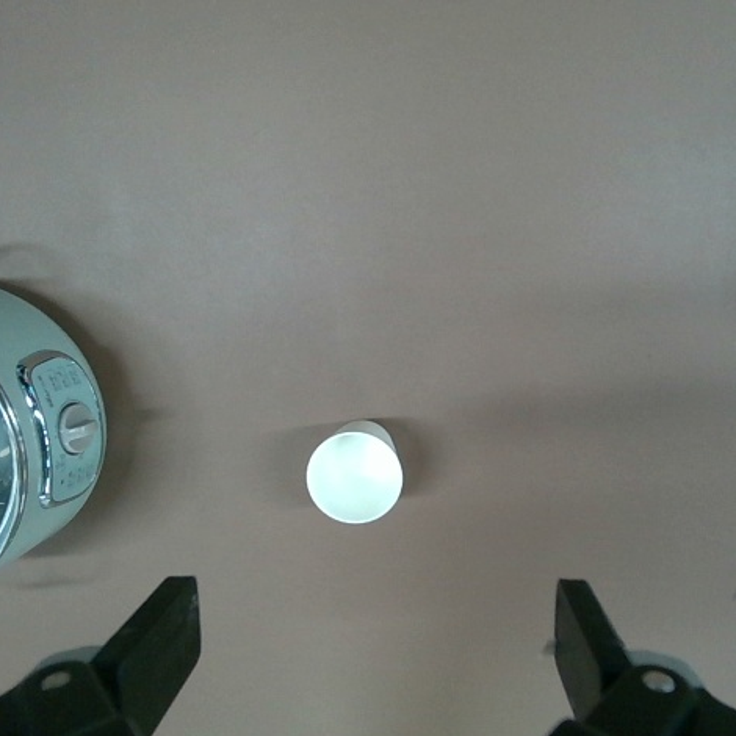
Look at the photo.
Q1. Give me the width of the white cup, please. A rough figure will do. Use a full sentence.
A1. The white cup is roughly 0.08 m across.

Q2. How far does the white cup lie from the point of view of this shot? A rough figure will do. Use a full sentence.
A2. The photo places the white cup at a depth of 0.49 m.

